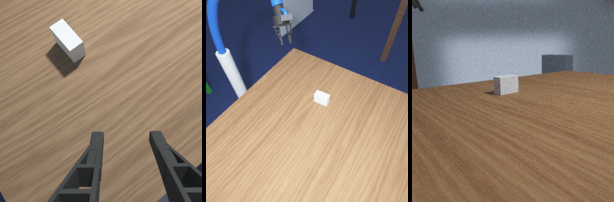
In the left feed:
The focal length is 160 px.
From where the picture was taken, the point at 114,2 is about 426 mm away.
The distance between the lens and the point at 68,0 is 429 mm.
The extra depth of the point at 51,0 over the block near 68,40 is 89 mm.
In camera coordinates, the point at 63,108 has a depth of 366 mm.
Along the camera's viewing axis, the point at 62,49 is 398 mm out.
The depth of the point at 75,126 is 357 mm.
